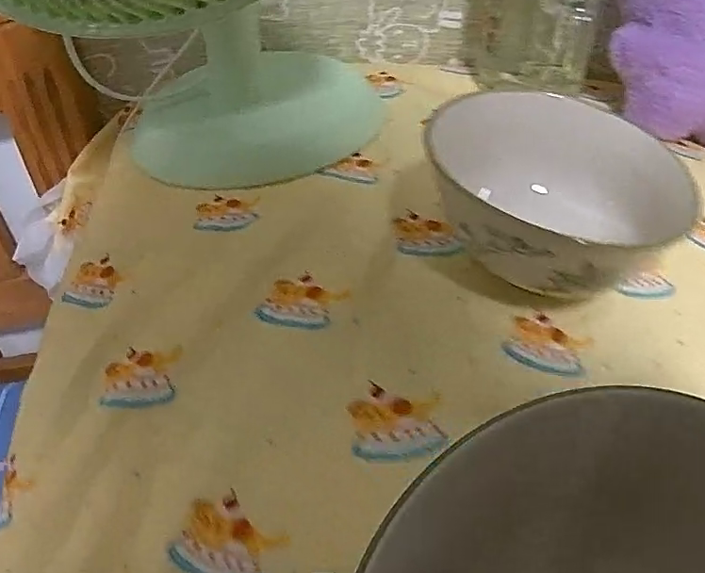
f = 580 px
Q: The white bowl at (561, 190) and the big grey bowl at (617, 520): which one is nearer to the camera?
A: Looking at the white bowl at (561, 190) and the big grey bowl at (617, 520), the camera sits closer to the big grey bowl.
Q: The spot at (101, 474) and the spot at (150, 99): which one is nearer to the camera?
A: Looking at the spot at (101, 474) and the spot at (150, 99), the camera sits closer to the spot at (101, 474).
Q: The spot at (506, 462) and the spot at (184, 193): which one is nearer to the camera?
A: Looking at the spot at (506, 462) and the spot at (184, 193), the camera sits closer to the spot at (506, 462).
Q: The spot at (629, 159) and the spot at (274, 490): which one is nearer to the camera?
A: Looking at the spot at (629, 159) and the spot at (274, 490), the camera sits closer to the spot at (274, 490).
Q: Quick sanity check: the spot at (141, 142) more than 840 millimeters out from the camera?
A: No
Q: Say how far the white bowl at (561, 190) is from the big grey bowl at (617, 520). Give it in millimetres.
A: The distance of the white bowl at (561, 190) from the big grey bowl at (617, 520) is about 202 millimeters.
